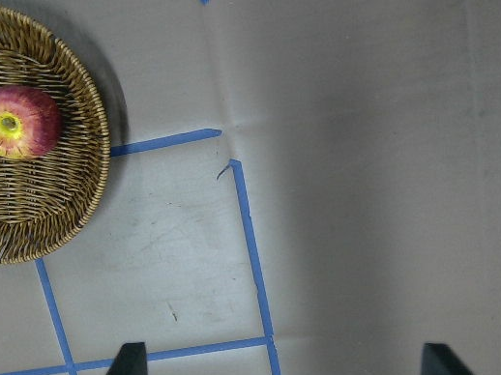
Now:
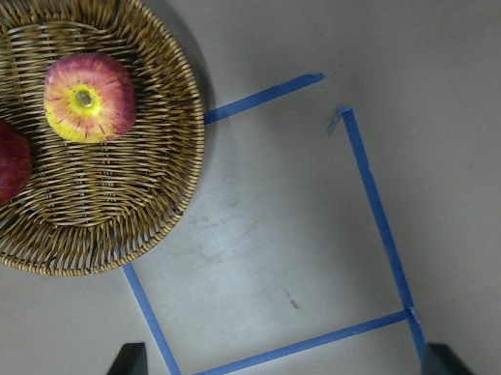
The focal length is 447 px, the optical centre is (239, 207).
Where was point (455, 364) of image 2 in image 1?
on the gripper
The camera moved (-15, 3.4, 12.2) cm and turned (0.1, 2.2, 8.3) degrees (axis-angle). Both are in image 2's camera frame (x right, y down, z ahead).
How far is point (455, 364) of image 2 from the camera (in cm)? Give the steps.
In image 1: it moves with the camera, so can't triangulate
Depth: about 12.8 cm
